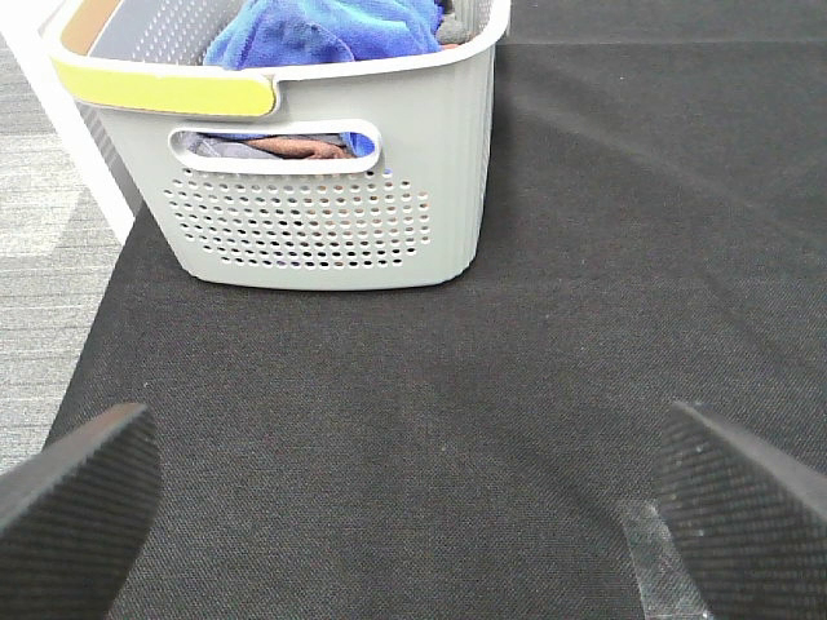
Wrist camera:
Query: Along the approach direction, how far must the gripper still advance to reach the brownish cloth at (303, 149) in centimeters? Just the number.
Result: 39.6
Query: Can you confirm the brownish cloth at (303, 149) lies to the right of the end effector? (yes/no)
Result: No.
